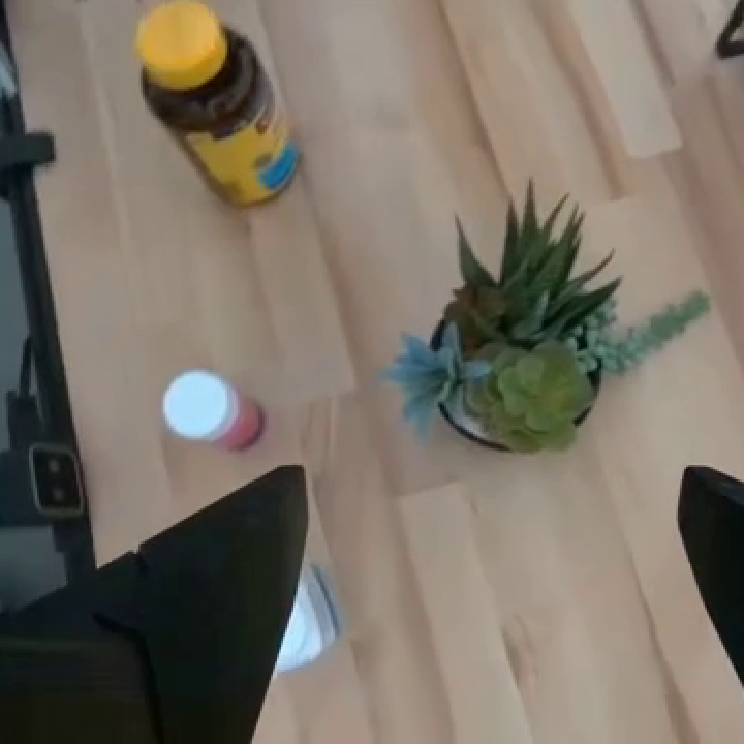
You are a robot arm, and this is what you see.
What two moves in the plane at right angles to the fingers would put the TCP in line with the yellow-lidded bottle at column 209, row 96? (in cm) 14.4 to the left, 7.2 up
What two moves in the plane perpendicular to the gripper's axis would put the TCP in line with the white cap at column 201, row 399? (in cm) 14.6 to the left, 9.0 down
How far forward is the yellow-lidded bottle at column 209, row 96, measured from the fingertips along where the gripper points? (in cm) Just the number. 32.3
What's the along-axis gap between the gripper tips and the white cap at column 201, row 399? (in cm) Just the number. 25.7
